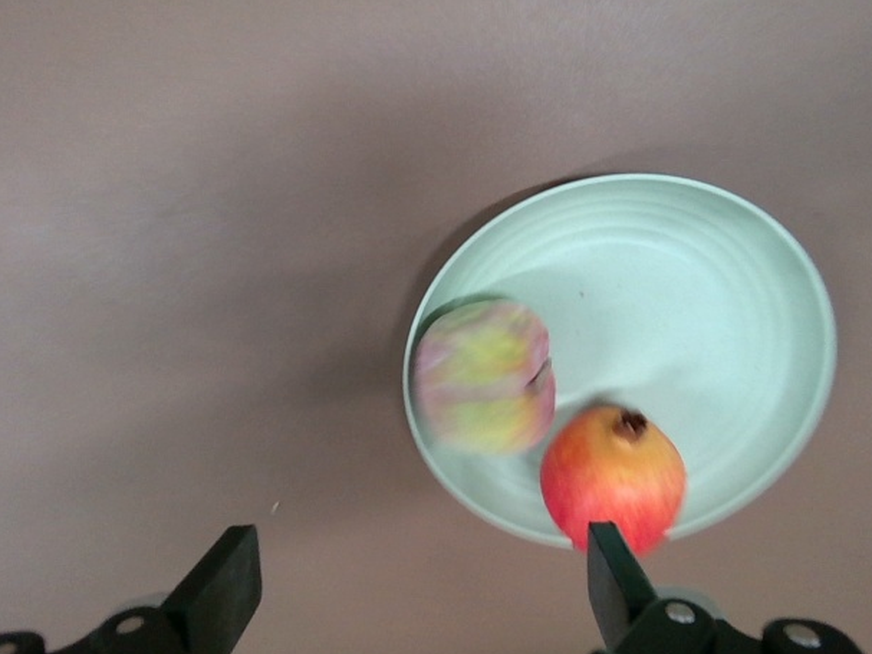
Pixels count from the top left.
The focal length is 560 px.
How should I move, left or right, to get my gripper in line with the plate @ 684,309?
Right, that's it.
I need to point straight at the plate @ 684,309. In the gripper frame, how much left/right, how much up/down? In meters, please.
Move the gripper 0.134 m right and 0.054 m up.
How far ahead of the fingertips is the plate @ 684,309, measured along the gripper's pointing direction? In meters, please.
Close to 0.144 m.
